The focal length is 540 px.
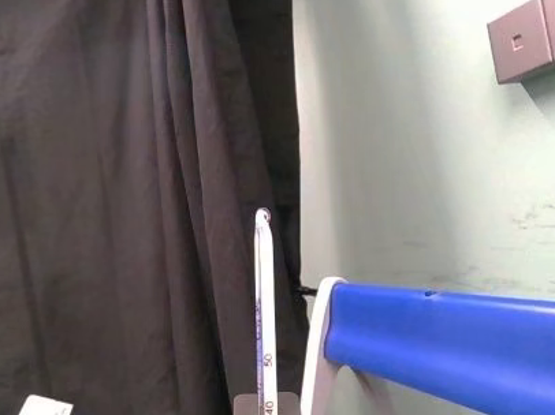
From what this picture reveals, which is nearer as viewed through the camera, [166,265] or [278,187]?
[166,265]

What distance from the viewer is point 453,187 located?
2.951 ft

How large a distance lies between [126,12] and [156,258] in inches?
21.20

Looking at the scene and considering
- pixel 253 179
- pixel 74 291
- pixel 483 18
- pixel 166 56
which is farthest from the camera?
pixel 74 291

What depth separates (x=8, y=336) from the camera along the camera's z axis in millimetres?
1080

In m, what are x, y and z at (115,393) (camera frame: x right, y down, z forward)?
(-0.343, 0.396, 1.108)

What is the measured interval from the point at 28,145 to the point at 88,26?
0.286 m

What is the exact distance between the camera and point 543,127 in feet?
2.420

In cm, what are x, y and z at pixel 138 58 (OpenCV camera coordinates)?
(-29.8, -32.1, 113.8)

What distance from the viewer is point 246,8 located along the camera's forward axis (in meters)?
1.193

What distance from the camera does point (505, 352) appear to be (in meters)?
0.320

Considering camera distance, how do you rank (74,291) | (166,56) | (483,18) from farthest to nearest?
1. (74,291)
2. (166,56)
3. (483,18)

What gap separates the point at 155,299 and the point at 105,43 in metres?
0.560

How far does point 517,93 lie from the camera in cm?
76.7

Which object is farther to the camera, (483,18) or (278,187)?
(278,187)

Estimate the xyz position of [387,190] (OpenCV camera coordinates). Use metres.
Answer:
(0.211, -0.033, 1.063)

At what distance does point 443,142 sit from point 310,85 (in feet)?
1.489

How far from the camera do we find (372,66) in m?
1.060

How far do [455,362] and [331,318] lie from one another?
6.39 inches

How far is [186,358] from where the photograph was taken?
3.191 feet

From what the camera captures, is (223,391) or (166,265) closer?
(223,391)

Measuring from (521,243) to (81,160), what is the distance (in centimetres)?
84.7

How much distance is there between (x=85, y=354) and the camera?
1103 millimetres
